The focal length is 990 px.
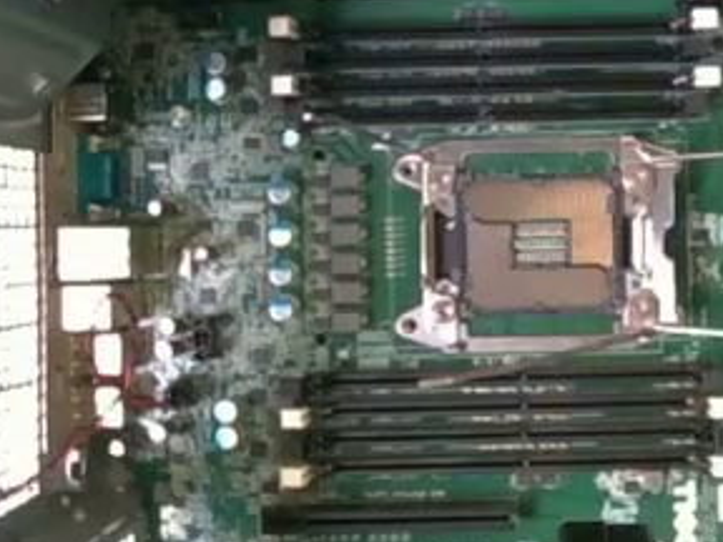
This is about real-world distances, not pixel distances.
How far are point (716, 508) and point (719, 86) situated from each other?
0.15 m

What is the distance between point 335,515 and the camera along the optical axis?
36.4 centimetres

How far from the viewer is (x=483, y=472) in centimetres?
35.9

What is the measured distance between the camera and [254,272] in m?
0.37

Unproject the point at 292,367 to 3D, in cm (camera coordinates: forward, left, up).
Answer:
(37.0, 2.4, -3.4)

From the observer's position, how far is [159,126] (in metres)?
0.37

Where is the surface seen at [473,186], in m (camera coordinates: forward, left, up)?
(0.354, -0.040, 0.030)

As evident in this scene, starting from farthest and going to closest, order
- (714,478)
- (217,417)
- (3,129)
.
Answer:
1. (217,417)
2. (714,478)
3. (3,129)

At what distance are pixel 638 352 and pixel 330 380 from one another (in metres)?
0.11

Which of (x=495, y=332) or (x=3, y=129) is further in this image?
(x=495, y=332)

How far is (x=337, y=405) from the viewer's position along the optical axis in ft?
1.19

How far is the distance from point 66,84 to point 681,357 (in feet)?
0.74

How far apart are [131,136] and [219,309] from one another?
7.1 cm

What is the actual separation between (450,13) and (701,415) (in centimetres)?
17.0

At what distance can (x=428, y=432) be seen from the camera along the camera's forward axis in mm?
361

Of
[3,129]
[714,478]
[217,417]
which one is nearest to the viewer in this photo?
[3,129]

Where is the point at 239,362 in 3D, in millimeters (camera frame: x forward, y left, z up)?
(373, 42, -32)

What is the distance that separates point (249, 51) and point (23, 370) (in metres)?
0.13

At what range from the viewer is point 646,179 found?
34.0 centimetres

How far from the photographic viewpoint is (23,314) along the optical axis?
0.34 meters

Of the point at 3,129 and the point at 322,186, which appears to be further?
the point at 322,186

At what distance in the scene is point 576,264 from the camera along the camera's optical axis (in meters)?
0.35

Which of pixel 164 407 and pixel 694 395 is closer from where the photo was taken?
pixel 694 395
